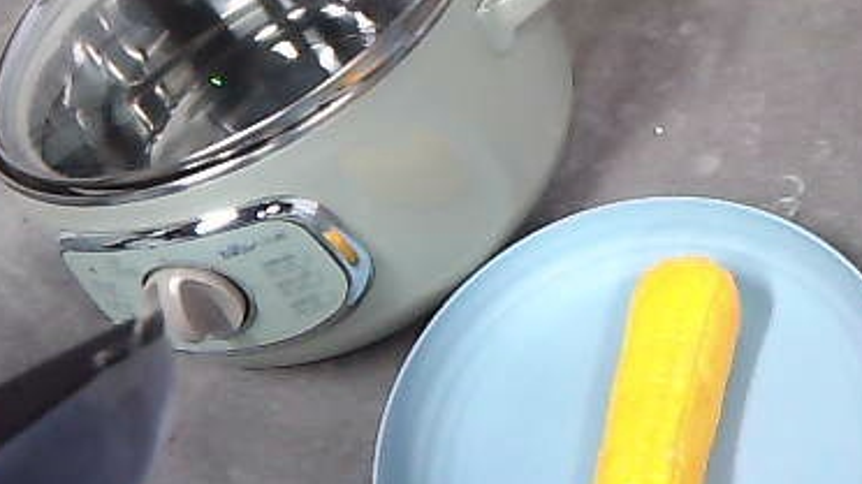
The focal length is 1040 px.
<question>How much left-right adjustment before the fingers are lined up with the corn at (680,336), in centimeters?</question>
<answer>Roughly 5.0 centimeters to the right.</answer>
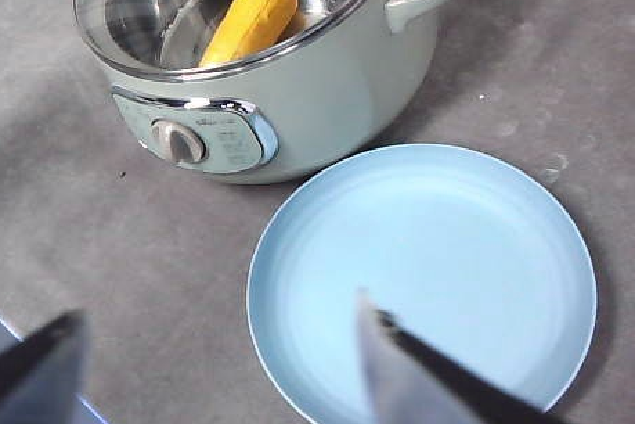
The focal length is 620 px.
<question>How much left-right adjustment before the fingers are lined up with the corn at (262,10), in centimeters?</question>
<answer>Roughly 2.8 centimeters to the right.</answer>
